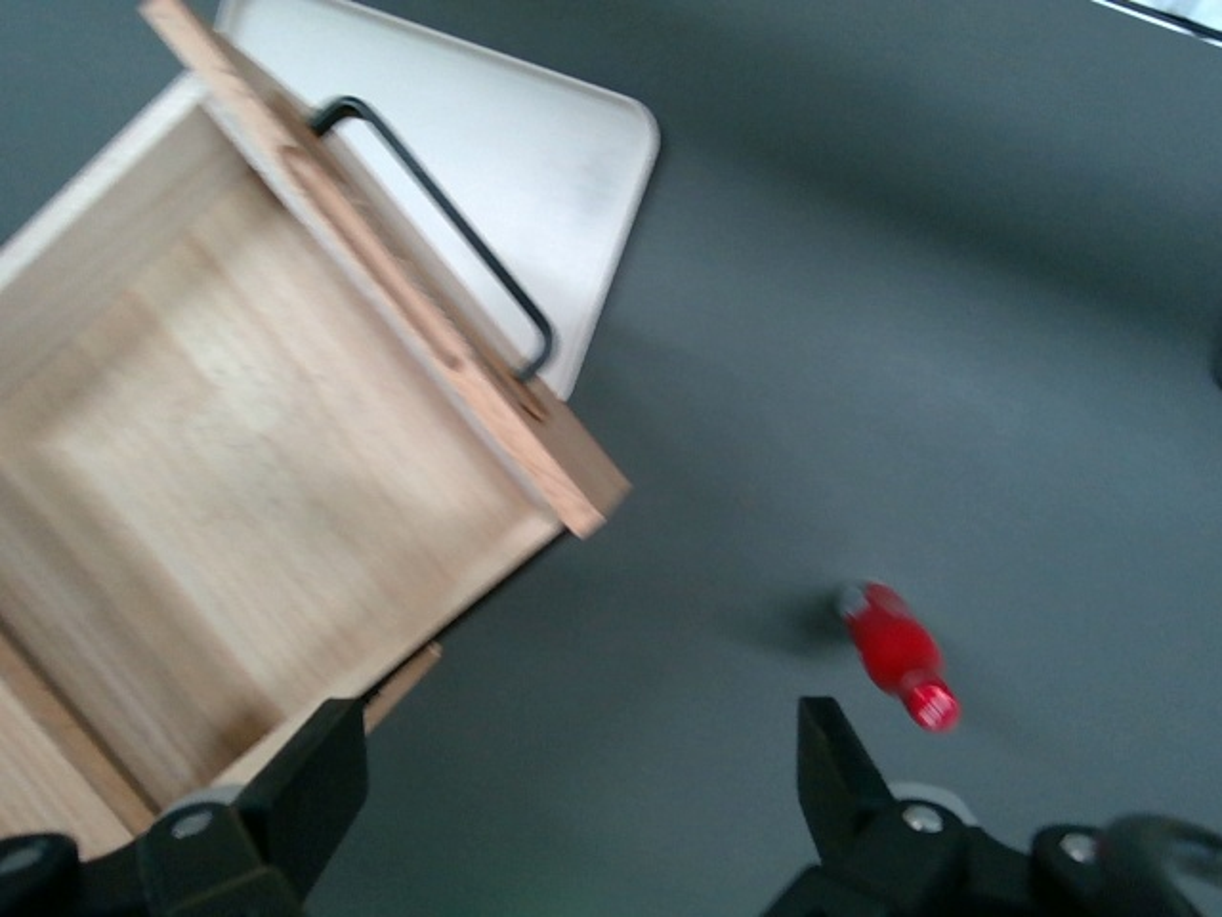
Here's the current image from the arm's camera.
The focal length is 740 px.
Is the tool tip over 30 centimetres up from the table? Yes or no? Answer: Yes
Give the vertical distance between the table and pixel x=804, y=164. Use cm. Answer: 0.0 centimetres
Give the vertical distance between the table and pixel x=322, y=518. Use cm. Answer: 22.5 centimetres
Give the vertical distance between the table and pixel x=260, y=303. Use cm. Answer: 22.4 centimetres
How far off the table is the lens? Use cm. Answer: 61.6 centimetres
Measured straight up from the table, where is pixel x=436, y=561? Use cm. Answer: 22.6 centimetres
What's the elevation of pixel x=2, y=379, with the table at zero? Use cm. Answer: 23.8 centimetres
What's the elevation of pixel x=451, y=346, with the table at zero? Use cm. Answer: 30.7 centimetres
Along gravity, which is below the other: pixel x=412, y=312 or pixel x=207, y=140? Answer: Pixel x=207, y=140
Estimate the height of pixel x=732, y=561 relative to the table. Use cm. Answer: 0.0 centimetres
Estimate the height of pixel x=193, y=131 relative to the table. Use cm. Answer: 27.1 centimetres
